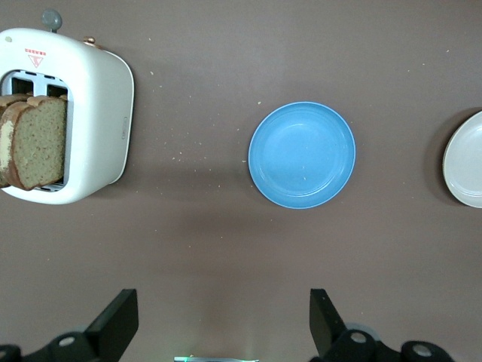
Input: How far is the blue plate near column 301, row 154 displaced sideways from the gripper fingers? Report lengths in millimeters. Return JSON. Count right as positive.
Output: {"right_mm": 119}
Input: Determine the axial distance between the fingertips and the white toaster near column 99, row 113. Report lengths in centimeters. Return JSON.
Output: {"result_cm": 23.8}
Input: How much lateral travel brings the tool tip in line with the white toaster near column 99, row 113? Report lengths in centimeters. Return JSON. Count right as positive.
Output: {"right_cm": -18.4}
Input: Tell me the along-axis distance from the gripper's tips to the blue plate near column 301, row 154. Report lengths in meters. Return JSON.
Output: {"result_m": 0.395}
